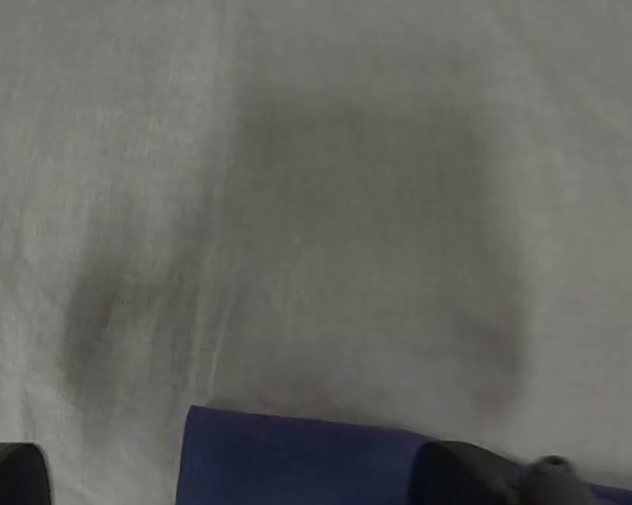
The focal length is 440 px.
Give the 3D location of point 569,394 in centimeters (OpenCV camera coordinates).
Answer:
(8.7, 4.7, 13.0)

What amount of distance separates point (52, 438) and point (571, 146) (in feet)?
0.704

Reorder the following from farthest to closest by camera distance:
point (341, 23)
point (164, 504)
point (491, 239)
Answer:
1. point (341, 23)
2. point (491, 239)
3. point (164, 504)

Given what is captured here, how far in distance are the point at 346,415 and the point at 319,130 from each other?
0.093 m

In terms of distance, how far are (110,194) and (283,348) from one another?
0.259 ft

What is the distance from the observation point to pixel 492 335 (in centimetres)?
13.4

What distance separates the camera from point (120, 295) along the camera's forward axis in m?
0.130

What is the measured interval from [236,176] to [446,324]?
0.083 meters

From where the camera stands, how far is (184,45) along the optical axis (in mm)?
157

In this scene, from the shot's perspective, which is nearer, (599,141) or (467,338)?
(467,338)

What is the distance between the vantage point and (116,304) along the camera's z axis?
0.423 feet

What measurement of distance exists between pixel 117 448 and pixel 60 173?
10.0 cm

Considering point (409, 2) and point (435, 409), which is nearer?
point (435, 409)

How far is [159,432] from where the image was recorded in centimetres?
11.9

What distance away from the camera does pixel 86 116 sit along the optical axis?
5.79 inches

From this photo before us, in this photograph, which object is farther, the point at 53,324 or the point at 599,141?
the point at 599,141

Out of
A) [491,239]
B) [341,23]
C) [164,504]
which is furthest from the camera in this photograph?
[341,23]

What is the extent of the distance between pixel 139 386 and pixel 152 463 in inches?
0.97

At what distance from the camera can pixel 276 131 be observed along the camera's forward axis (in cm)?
14.8

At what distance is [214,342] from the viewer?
0.128m

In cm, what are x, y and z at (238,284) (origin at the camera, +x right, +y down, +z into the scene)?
(-2.4, 1.0, 13.3)

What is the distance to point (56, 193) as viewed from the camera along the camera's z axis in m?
0.138

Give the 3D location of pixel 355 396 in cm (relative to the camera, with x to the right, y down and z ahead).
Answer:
(1.3, 4.3, 12.6)
